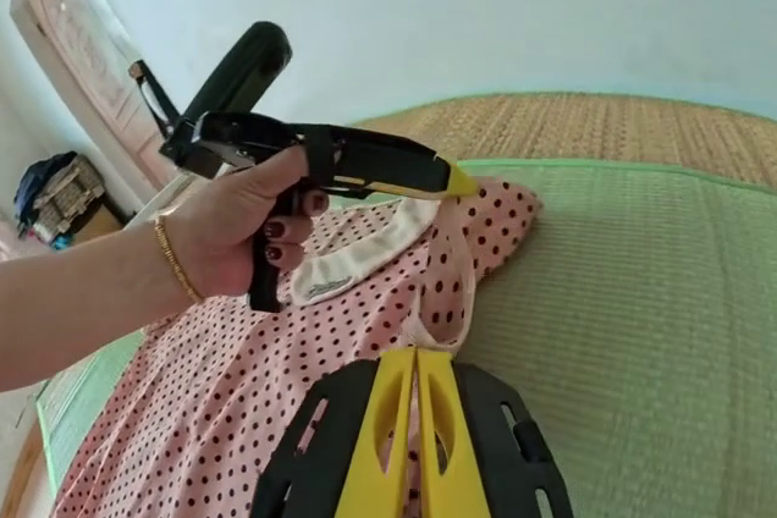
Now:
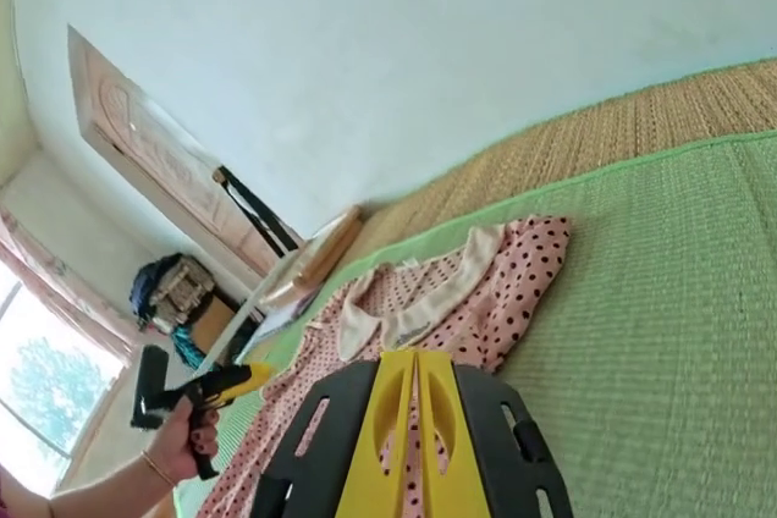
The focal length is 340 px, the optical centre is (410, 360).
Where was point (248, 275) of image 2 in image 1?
[141, 185]
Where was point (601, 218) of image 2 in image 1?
[557, 210]
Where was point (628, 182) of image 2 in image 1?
[590, 182]
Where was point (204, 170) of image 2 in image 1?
[122, 62]
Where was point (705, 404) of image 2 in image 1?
[646, 430]
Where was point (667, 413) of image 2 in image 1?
[609, 430]
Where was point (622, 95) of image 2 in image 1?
[595, 94]
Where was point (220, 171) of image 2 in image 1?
[138, 65]
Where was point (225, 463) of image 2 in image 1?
[96, 407]
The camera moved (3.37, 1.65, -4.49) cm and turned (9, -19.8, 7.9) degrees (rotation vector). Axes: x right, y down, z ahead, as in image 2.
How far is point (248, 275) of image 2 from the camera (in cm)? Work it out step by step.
Match in image 1: (141, 185)
Lens distortion: too large to triangulate
Depth by eye ≈ 252.2 cm
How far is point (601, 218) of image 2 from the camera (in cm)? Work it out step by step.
Match in image 1: (557, 210)
Lens distortion: too large to triangulate
Depth by eye ≈ 33.3 cm
